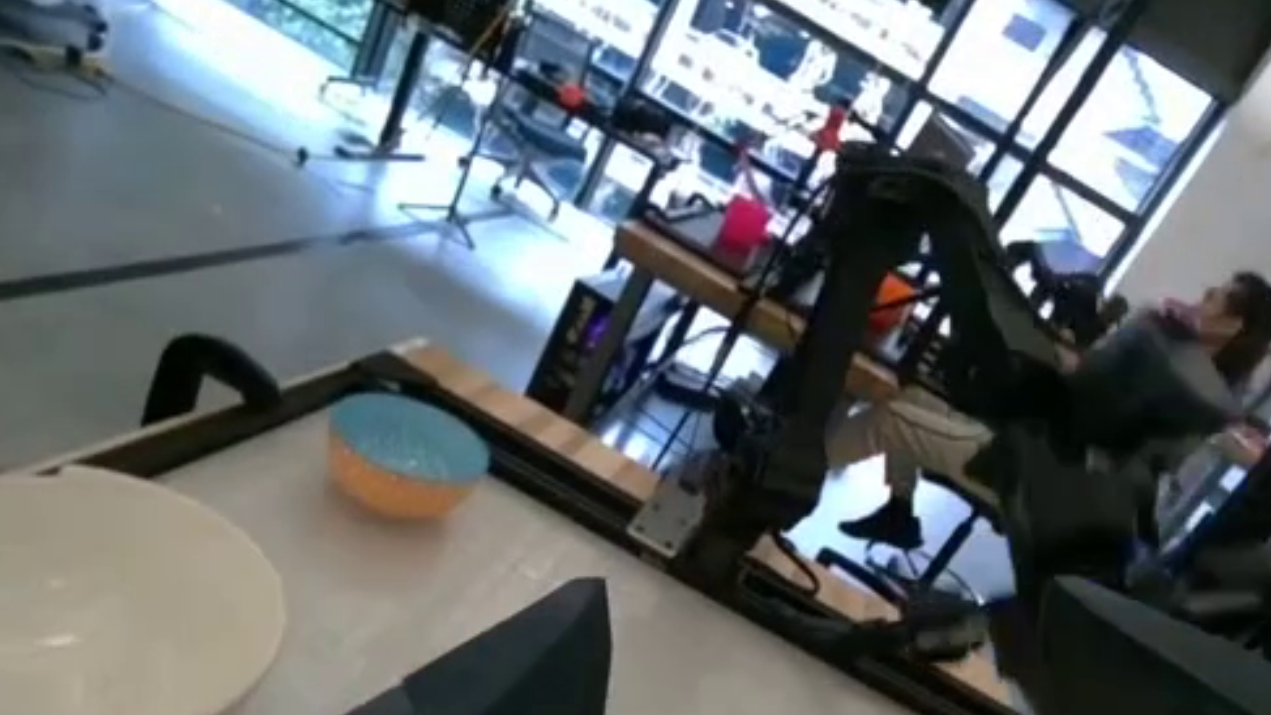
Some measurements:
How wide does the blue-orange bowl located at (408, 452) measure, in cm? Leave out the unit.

10.8

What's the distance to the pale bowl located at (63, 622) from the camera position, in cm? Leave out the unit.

37.6

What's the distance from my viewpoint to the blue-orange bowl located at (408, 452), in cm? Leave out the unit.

63.9

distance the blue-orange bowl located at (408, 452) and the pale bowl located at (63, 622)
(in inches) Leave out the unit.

11.0

